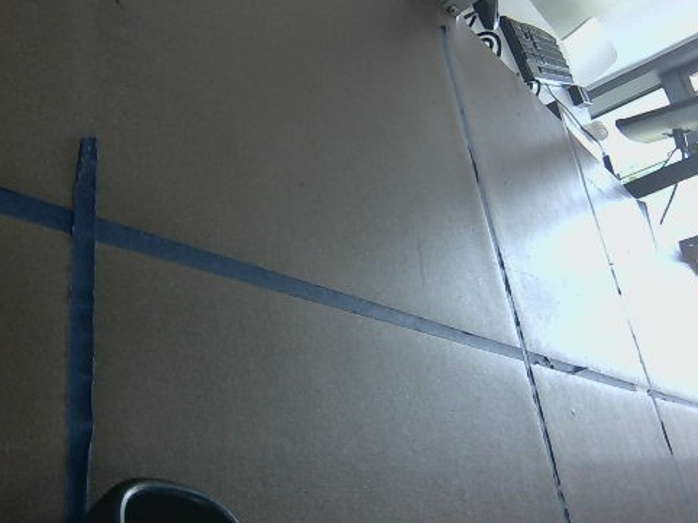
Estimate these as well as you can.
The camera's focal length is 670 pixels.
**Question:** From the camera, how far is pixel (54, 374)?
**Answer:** About 8.5 inches.

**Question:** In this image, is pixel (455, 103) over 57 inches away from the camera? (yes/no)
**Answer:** no

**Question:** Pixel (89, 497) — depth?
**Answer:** Somewhere near 8.3 inches.

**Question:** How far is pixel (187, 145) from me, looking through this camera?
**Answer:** It's 12.0 inches away.

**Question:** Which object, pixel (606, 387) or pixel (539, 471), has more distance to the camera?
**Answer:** That would be pixel (606, 387).

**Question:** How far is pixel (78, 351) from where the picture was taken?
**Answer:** That's 8.9 inches.

